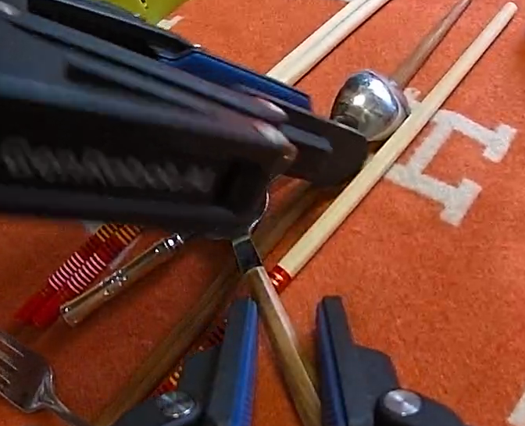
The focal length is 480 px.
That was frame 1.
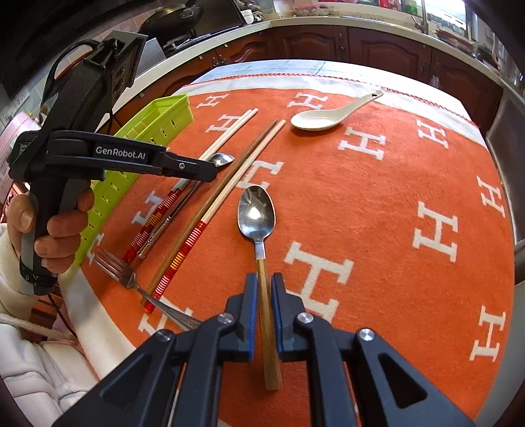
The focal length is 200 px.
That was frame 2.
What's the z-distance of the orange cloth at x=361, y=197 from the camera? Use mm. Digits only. 147
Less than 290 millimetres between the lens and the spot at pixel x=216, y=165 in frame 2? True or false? True.
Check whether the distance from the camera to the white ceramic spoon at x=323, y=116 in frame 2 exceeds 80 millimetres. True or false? True.
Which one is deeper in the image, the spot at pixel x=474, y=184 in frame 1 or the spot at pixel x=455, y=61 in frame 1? spot at pixel x=455, y=61 in frame 1
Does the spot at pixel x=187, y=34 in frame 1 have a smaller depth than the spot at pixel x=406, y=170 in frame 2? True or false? False.
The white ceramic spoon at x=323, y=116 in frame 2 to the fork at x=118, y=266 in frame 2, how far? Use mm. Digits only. 267
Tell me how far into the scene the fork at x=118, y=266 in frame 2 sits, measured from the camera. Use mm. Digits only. 153
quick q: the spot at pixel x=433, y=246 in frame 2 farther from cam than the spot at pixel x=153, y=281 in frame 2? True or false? False.
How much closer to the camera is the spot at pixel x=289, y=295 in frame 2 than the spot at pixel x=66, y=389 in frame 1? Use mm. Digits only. 41
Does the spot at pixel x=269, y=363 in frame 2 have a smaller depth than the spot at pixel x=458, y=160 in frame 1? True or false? True.
